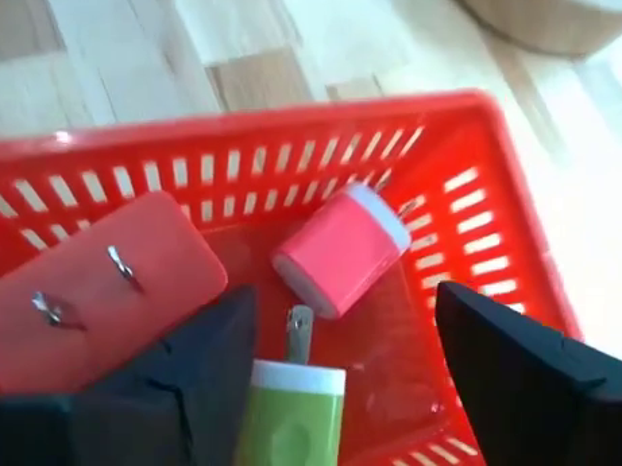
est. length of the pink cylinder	4 cm
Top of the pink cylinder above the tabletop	3 cm
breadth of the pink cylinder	3 cm
